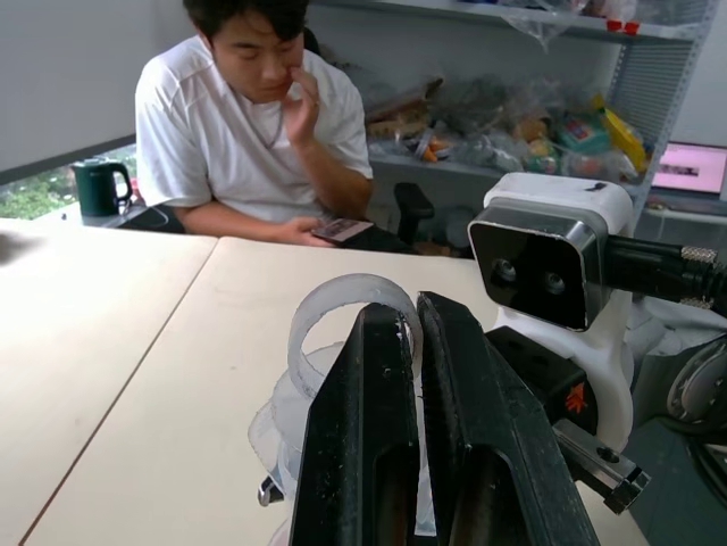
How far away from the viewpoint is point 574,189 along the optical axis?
0.143m

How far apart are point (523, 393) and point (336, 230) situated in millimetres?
785

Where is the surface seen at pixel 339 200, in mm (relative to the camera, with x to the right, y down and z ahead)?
(-55, -160, 947)

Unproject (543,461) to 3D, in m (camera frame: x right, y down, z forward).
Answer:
(0.024, 0.025, 0.059)

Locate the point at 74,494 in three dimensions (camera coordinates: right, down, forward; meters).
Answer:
(-0.183, 0.137, 0.277)

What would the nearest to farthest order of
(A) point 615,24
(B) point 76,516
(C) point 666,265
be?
(C) point 666,265
(B) point 76,516
(A) point 615,24

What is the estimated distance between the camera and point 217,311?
48.3cm

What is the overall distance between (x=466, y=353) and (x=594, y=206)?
87 millimetres

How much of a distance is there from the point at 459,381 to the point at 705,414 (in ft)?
0.783

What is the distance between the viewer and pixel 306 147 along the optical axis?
0.858m

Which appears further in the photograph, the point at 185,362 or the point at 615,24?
the point at 615,24

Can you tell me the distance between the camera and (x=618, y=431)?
15.8 centimetres

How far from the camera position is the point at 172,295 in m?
0.499

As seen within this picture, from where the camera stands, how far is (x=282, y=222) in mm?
947

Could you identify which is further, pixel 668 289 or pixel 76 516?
pixel 76 516

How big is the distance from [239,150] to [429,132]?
792 millimetres

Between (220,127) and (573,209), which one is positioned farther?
(220,127)

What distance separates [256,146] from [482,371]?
0.875 m

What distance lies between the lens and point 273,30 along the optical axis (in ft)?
2.403

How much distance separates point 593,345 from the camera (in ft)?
0.513

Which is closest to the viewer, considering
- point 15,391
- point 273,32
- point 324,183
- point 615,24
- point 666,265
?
point 666,265

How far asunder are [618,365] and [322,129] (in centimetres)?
84.0

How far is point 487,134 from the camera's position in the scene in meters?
1.514
